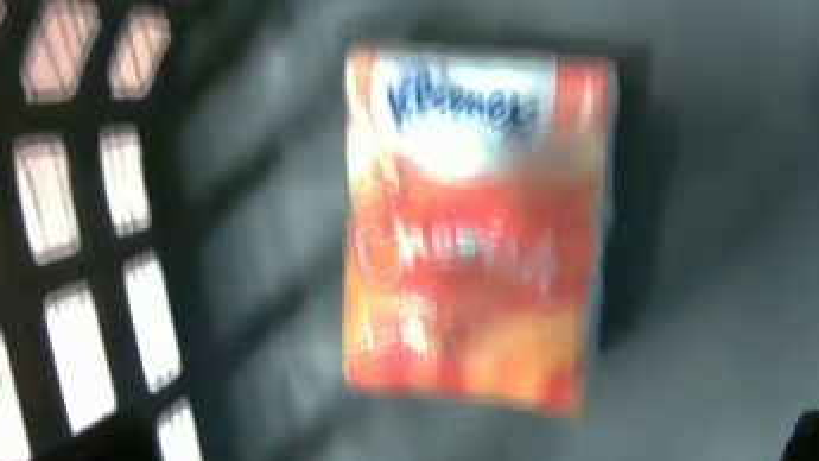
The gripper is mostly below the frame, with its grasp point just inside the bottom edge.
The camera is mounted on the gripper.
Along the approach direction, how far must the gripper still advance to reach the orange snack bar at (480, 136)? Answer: 6.8 centimeters
